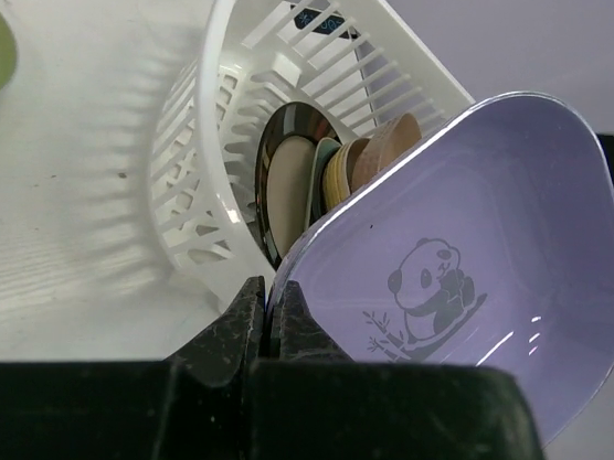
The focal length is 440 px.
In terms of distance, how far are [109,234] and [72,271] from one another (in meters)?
0.043

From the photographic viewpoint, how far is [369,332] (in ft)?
0.574

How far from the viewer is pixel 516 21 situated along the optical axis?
553 millimetres

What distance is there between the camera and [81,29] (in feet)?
1.245

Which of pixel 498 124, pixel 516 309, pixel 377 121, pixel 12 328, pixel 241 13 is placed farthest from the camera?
pixel 377 121

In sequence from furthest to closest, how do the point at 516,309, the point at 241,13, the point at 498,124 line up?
the point at 241,13, the point at 516,309, the point at 498,124

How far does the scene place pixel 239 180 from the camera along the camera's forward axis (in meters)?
0.410

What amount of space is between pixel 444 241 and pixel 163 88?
34.3cm

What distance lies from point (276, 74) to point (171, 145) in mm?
140

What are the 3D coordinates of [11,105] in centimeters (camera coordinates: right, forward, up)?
(-23.0, 32.9, 9.7)

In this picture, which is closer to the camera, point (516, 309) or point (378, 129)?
point (516, 309)

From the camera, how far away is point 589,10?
500mm

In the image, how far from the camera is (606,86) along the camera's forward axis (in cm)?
49.9

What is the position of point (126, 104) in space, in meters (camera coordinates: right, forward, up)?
(-0.166, 0.393, 0.115)

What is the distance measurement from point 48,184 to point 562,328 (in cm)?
35.7

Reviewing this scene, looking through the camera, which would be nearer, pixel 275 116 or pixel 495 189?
pixel 495 189

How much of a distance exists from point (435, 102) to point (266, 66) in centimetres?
19.3

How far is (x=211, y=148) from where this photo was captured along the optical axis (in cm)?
25.1

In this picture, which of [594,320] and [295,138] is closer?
[594,320]

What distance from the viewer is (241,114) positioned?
462 millimetres

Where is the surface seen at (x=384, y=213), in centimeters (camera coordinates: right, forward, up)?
(3.0, 16.8, 0.6)

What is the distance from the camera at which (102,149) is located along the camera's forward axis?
369mm

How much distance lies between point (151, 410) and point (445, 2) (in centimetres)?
69.5
